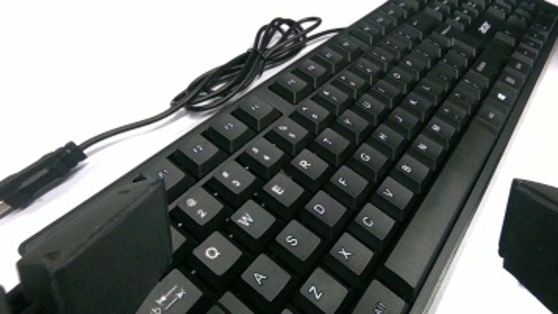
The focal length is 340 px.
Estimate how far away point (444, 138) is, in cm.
18.2
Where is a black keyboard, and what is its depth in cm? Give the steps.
Location: (325, 180)
Edges: (270, 80), (425, 312)
Span in pixels = sqrt((425 - 270)**2 + (312 - 80)**2) = 279 px
Physical span ~ 13.7 cm
Depth = focal length * physical span / span in pixels = 340 * 13.7 / 279 = 16.7 cm
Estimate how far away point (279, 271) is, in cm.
12.4
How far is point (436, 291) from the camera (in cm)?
13.5
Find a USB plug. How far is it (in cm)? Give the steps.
Location: (22, 186)
Edges: (20, 173), (35, 198)
Span in pixels = sqrt((35 - 20)**2 + (198 - 173)**2) = 29 px
Physical span ~ 1.3 cm
Depth = focal length * physical span / span in pixels = 340 * 1.3 / 29 = 15.2 cm
